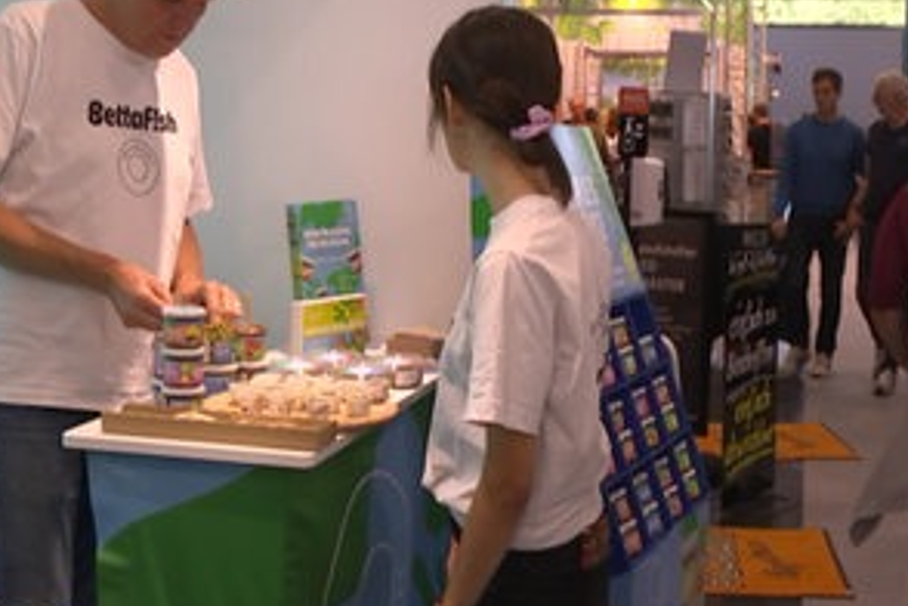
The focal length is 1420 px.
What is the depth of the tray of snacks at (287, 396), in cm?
235.7
